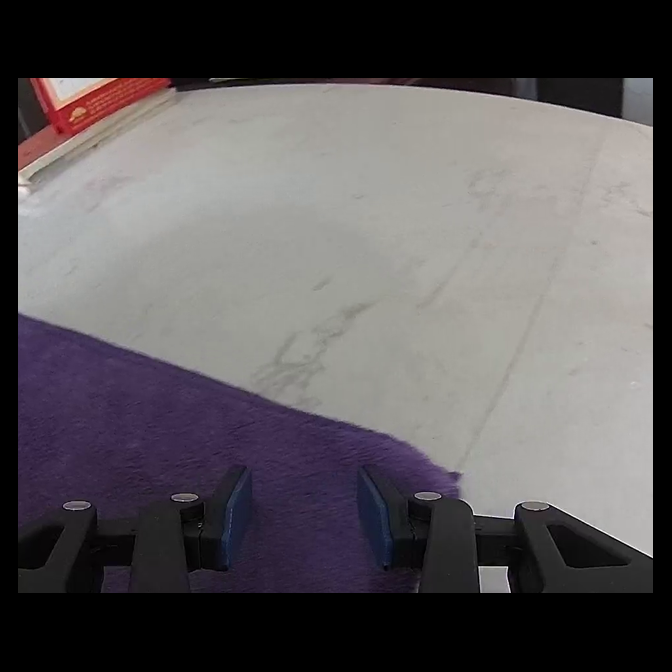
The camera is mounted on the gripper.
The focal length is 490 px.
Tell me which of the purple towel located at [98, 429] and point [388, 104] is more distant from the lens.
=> point [388, 104]
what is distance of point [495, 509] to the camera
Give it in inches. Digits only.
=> 6.3
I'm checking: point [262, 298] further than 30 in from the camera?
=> no
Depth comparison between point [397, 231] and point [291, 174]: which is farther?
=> point [291, 174]
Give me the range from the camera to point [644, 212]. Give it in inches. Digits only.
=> 10.6
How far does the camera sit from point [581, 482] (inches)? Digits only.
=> 6.3
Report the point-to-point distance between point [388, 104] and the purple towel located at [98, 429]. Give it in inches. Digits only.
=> 16.2
